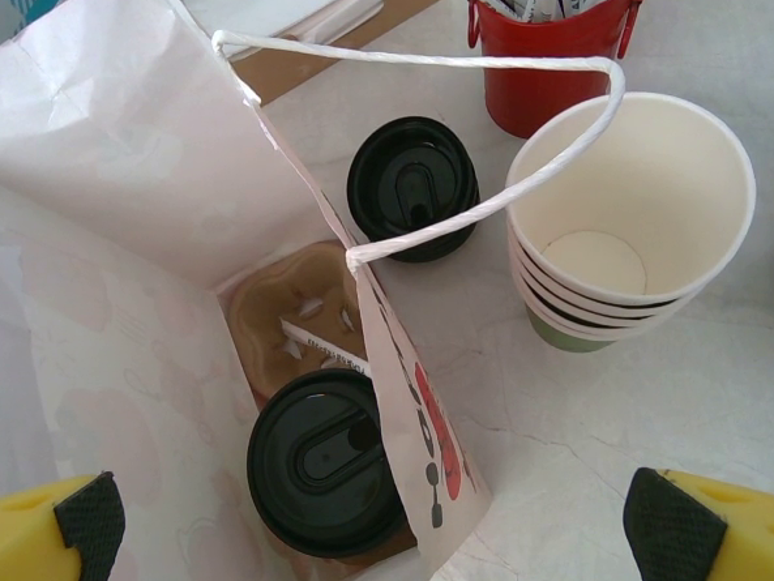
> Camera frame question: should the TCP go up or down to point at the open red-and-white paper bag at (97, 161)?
up
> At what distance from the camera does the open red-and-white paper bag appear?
~22.7 cm
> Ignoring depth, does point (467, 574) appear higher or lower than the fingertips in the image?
lower
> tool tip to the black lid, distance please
~15.4 cm
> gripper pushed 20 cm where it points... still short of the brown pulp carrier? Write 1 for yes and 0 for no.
1
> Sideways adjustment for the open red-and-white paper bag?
left by 12.2 cm
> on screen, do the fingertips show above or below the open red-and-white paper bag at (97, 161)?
below
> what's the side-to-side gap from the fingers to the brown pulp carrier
left by 5.5 cm
